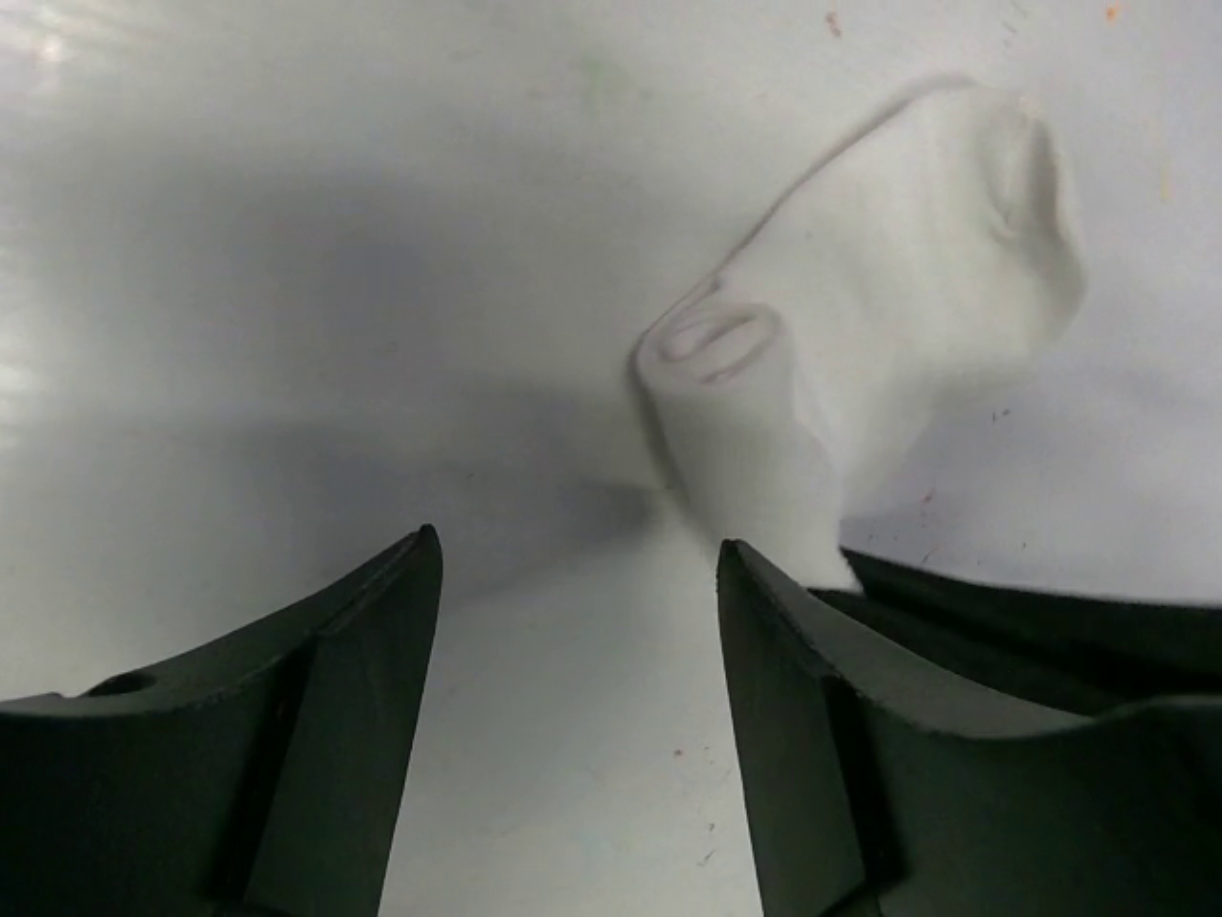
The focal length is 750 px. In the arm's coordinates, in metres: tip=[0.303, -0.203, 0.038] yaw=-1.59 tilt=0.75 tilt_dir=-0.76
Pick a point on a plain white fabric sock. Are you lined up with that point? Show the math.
Plain white fabric sock: at (909, 276)
Going straight down, the gripper lands at: (517, 503)
Offset right in the image ≈ 0.120 m
Offset up in the image ≈ 0.045 m
Image right, in the arm's axes = (cos(yaw), sin(yaw)) = (cos(-1.59), sin(-1.59)) = (-0.019, -1.000)
Image up, in the arm's axes = (-sin(yaw), cos(yaw)) = (1.000, -0.019)
Move = offset right * image right + offset up * image up = 0.120 * (-0.019, -1.000) + 0.045 * (1.000, -0.019) = (0.043, -0.121) m
New position = tip + move = (0.303, -0.203) + (0.043, -0.121) = (0.346, -0.324) m
Distance to move = sqrt(0.043^2 + (-0.121)^2) = 0.128 m
Lined up (within 0.02 m)? 0.128 >= 0.02, so no
